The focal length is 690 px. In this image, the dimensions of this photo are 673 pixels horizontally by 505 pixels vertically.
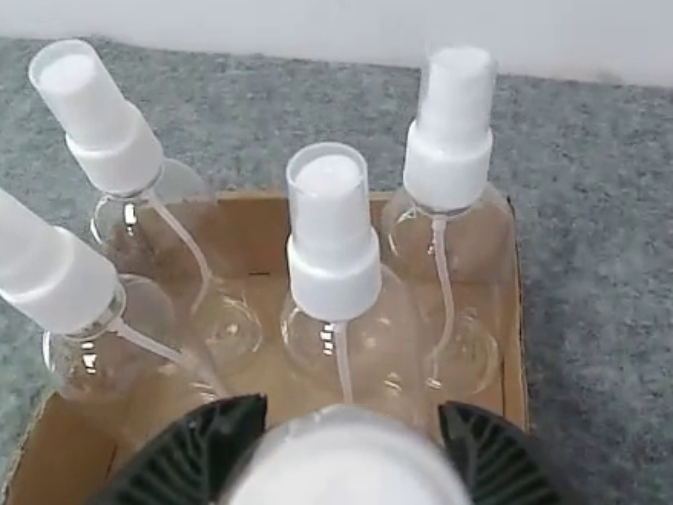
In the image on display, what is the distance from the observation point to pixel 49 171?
37.8 centimetres

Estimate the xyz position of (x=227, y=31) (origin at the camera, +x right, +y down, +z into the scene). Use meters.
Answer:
(-0.066, -0.134, 0.430)

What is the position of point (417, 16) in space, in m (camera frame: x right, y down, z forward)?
(0.045, -0.130, 0.384)

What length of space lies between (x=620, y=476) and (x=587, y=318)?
0.066 metres

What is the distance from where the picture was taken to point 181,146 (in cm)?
39.8

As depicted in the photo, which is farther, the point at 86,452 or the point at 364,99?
the point at 364,99

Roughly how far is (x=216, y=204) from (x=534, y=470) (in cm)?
21.4

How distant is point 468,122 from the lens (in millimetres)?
182

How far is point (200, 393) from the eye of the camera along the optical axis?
0.282 meters

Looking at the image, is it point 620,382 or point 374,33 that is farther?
point 374,33

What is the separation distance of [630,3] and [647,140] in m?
0.072

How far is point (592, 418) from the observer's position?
0.259m

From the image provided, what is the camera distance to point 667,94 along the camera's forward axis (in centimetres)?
34.7

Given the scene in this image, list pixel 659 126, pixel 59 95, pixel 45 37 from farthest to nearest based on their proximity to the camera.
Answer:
pixel 45 37, pixel 659 126, pixel 59 95

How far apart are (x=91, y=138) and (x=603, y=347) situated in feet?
0.673

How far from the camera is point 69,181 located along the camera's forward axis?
371mm

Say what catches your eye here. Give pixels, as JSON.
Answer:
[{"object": "cardboard box", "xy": [515, 300]}]

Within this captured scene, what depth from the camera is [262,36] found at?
422mm
